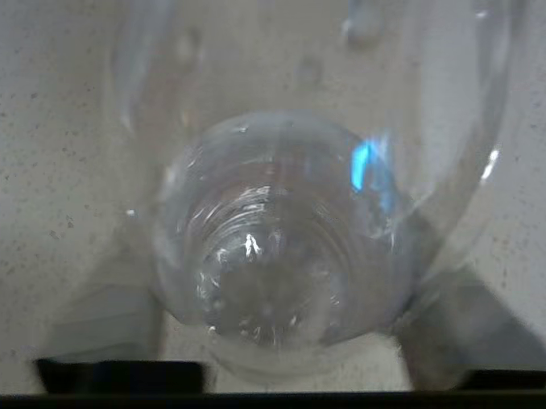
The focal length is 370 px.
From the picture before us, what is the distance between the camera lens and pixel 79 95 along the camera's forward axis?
8.54 inches

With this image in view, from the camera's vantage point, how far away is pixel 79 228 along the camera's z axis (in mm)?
190

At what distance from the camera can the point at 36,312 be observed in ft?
0.574

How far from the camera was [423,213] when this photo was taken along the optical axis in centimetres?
18.9

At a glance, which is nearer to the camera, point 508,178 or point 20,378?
point 20,378

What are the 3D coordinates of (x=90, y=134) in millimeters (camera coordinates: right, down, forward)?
(-109, -42, 209)

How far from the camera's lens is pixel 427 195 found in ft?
0.631

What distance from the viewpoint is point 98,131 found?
0.210m

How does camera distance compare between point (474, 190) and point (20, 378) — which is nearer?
point (20, 378)

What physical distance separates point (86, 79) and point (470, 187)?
0.235 m

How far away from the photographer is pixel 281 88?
0.207 metres

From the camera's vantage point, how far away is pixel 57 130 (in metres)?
0.208

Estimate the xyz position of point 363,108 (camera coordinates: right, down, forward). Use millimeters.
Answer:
(49, -53, 207)

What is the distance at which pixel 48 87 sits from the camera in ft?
0.712

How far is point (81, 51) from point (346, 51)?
167 millimetres

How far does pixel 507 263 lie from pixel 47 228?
0.244 metres

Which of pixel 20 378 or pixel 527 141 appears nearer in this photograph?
pixel 20 378

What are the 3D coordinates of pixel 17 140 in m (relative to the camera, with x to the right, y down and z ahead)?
(-0.152, -0.038, 0.204)

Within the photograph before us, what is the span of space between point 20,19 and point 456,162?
11.45 inches

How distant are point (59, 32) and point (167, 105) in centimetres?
10.7

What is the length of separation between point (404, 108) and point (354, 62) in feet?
0.129
